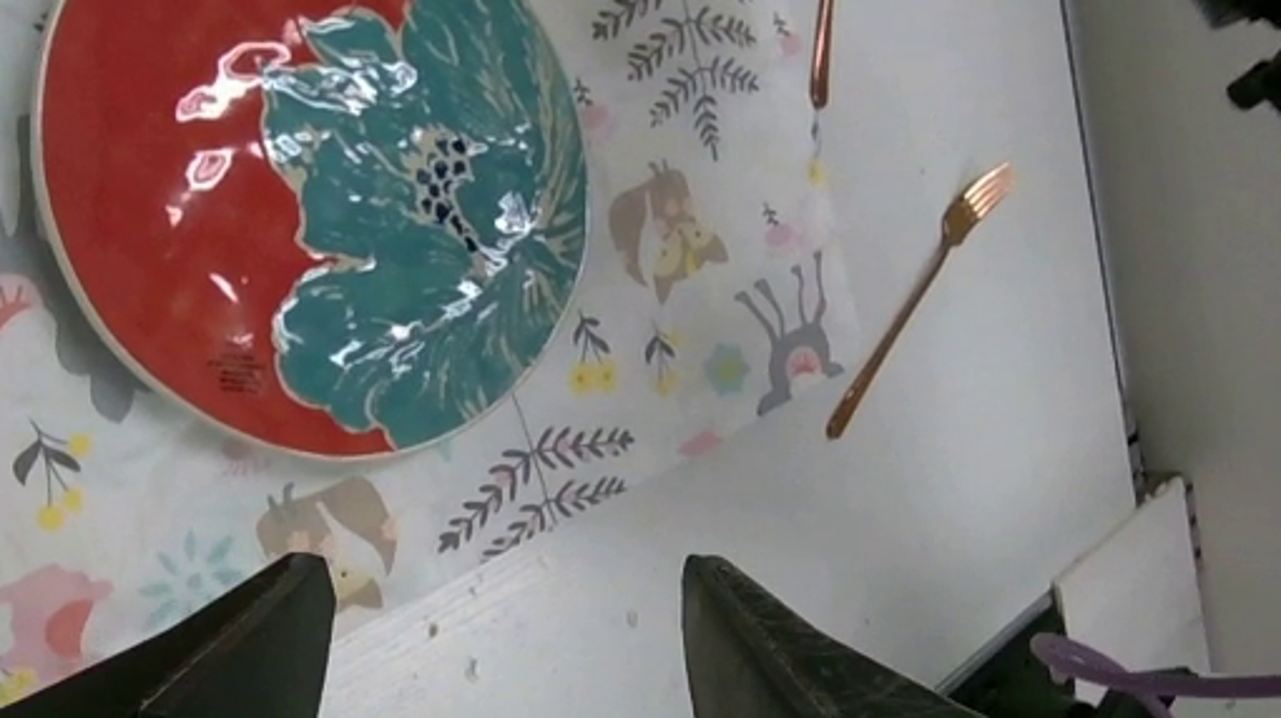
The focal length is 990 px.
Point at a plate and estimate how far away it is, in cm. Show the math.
Pixel: (312, 174)
Opposite edges: (36, 159), (583, 159)
Size in pixels = 583 - 36 = 547 px
Physical size: about 21.0 cm
Depth = focal length * physical size / size in pixels = 990 * 21.0 / 547 = 38.0 cm
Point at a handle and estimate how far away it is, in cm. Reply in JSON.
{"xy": [842, 415], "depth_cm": 55.1}
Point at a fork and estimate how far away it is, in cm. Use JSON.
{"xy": [993, 187], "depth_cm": 60.6}
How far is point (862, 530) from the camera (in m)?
0.57
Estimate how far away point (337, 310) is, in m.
0.38
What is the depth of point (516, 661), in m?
0.44
